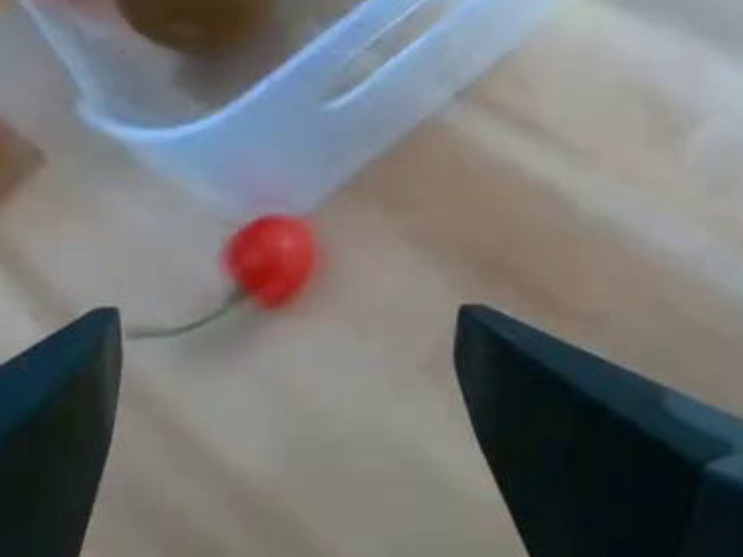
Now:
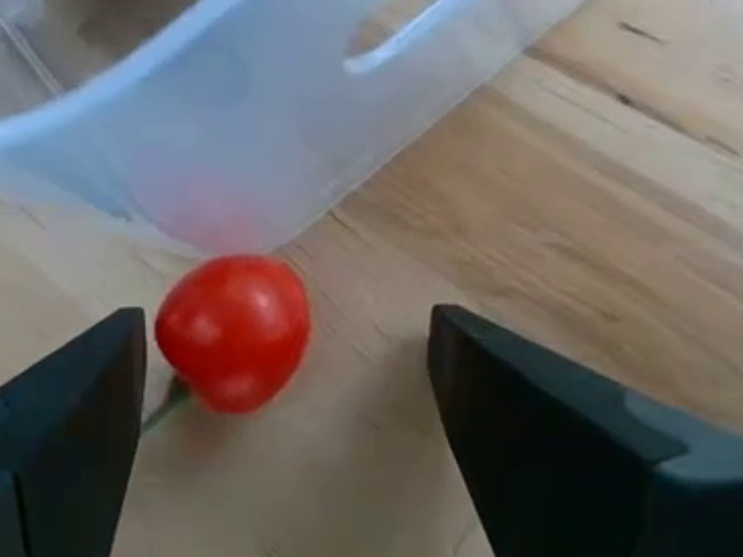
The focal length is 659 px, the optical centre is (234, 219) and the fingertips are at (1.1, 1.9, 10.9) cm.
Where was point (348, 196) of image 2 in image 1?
[345, 184]
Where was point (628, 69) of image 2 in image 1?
[523, 106]
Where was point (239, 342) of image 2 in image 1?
[274, 267]
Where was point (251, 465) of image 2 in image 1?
[280, 345]
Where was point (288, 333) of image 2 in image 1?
[305, 262]
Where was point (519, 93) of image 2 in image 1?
[454, 120]
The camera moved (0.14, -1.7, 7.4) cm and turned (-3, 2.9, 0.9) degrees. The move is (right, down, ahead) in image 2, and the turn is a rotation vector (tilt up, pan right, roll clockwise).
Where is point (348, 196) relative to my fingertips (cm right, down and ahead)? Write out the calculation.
In image 1: (345, 184)
Lens distortion: small
With the camera's turn undone = (345, 184) rotated by (3, -2.9, -0.9) degrees = (311, 148)
Shift in y = 148 - 196 = -48 px
Pixels from centre = 148 - 219 = -71 px
Depth = (focal length * move down - pixels from centre * move ahead) / shift = (659 * (-1.7) - (-71) * 7.4) / (-48) = (-1120.3 - (-525.4)) / (-48) = -594.9 / (-48) = 12.4 cm
Right of the camera = (x - centre x) * depth / focal length = (348 - 234) * 12.4 / 659 = 2.1 cm
Down from the camera = (y - centre y) * depth / focal length = (196 - 219) * 12.4 / 659 = -0.4 cm
From the fingertips = (right, down, depth) - fingertips = (2.1, -0.4, 12.4) - (1.1, 1.9, 10.9) = (1.0, -2.3, 1.5) cm
Between the fingers? no
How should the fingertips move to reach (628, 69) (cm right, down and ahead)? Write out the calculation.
In image 1: (523, 106)
Lens distortion: small
With the camera's turn undone = (523, 106) rotated by (3, -2.9, -0.9) degrees = (485, 69)
Shift in x = 485 - 628 = -143 px
Pixels from centre = 485 - 234 = 251 px
Depth = (focal length * move right - pixels from centre * move ahead) / shift = (659 * 0.14 - 251 * 7.4) / (-143) = (92.26 - 1857.4) / (-143) = -1765.14 / (-143) = 12.3 cm
Right of the camera = (x - centre x) * depth / focal length = (628 - 234) * 12.3 / 659 = 7.4 cm
Down from the camera = (y - centre y) * depth / focal length = (69 - 219) * 12.3 / 659 = -2.8 cm
From the fingertips = (right, down, depth) - fingertips = (7.4, -2.8, 12.3) - (1.1, 1.9, 10.9) = (6.3, -4.7, 1.4) cm
Between the fingers? no
